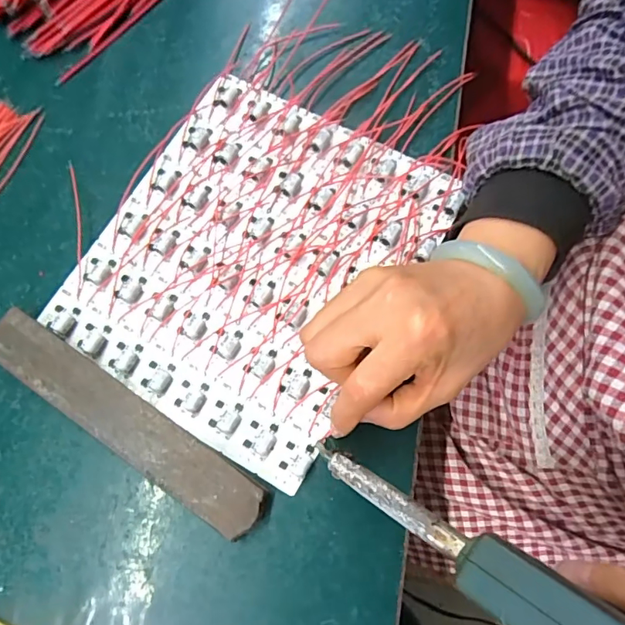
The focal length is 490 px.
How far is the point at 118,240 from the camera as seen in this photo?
0.34 metres

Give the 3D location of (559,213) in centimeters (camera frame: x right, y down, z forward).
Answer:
(13.8, -5.2, 29.2)

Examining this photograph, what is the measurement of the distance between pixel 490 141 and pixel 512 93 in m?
0.44

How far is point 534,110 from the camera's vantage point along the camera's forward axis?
32.7cm

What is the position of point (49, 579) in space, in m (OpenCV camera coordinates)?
(-0.152, 0.154, 0.254)

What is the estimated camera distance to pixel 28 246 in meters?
0.34

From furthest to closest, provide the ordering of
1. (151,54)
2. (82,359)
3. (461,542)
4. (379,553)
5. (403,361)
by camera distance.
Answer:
(151,54)
(82,359)
(379,553)
(403,361)
(461,542)

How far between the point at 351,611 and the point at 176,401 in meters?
0.16

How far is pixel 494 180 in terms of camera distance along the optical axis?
12.21 inches

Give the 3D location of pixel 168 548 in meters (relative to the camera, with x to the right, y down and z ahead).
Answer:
(-0.084, 0.138, 0.262)

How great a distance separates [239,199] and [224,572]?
0.790ft

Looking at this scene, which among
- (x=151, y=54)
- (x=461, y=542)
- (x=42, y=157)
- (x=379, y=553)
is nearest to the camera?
(x=461, y=542)

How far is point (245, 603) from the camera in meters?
0.25

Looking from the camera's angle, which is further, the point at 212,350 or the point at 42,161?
the point at 42,161

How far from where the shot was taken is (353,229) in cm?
33.6

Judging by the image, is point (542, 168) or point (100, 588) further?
point (542, 168)

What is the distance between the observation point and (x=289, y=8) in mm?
417

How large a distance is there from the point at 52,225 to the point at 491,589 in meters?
0.35

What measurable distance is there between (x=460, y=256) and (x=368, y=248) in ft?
0.25

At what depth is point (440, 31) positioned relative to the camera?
404 mm

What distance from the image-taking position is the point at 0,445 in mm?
287

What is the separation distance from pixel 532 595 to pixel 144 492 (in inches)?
8.27
